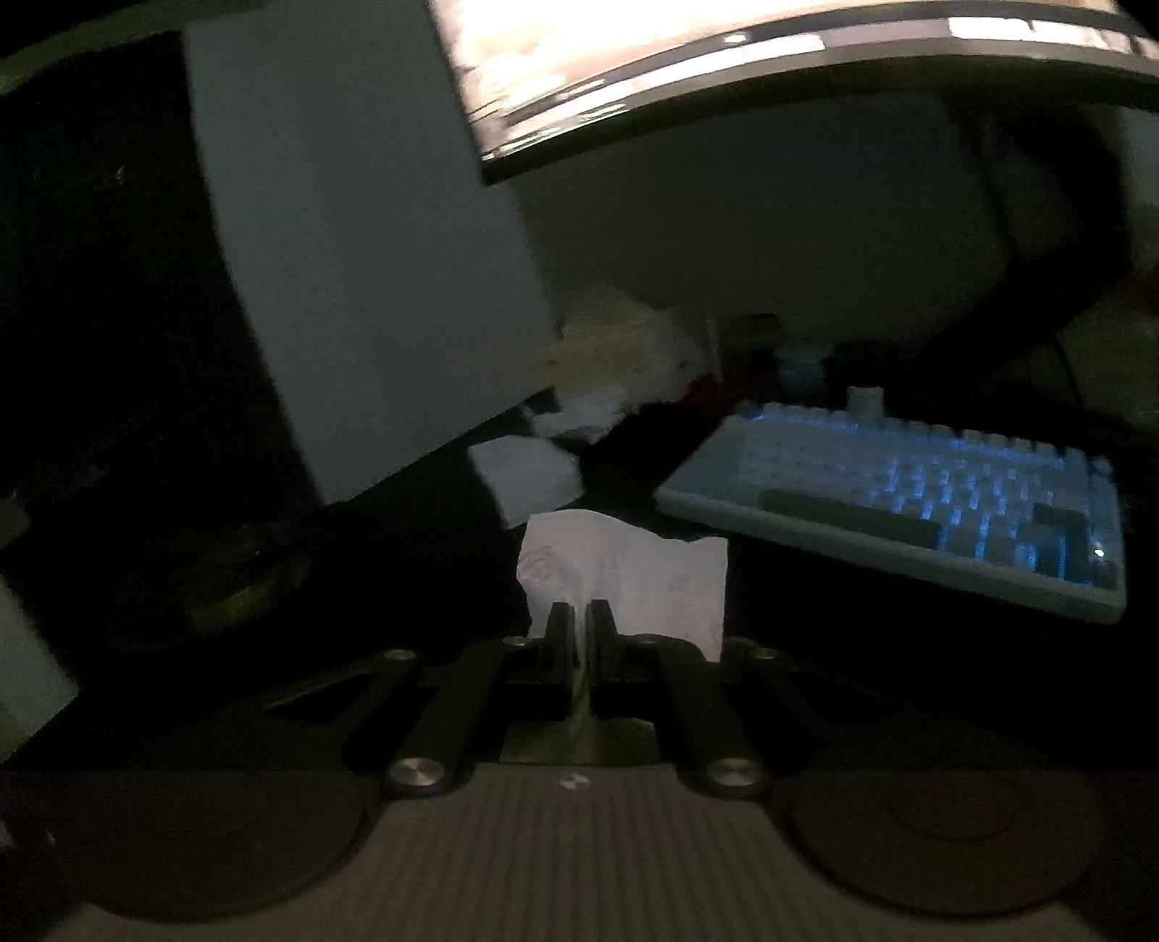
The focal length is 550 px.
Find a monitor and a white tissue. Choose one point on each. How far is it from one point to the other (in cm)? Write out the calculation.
Monitor: pixel (553, 80), depth ≈ 27.4 cm
White tissue: pixel (529, 475), depth ≈ 40.4 cm
Gap in the image plane ≈ 25.0 cm
Depth gap = 40.4 - 27.4 = 13.0 cm
Straight-line distance = √(gap in the image plane² + depth gap²) = √(25.0² + 13.0²) = 28.2 cm
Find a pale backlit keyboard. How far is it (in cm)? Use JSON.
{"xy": [1020, 521], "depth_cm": 22.0}
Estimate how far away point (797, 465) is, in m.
0.327
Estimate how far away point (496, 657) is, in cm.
8.5
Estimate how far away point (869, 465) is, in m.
0.304
